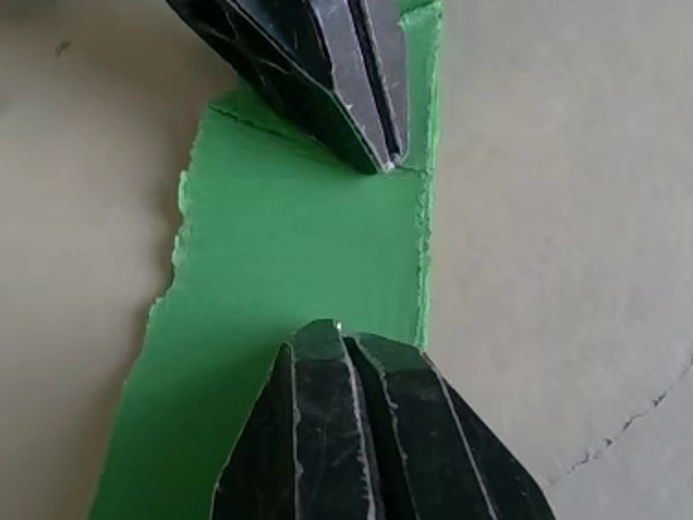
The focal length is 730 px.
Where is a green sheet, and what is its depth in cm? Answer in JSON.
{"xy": [290, 240], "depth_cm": 11.5}
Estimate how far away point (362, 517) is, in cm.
6.1
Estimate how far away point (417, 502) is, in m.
0.063
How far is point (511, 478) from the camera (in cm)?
6.8
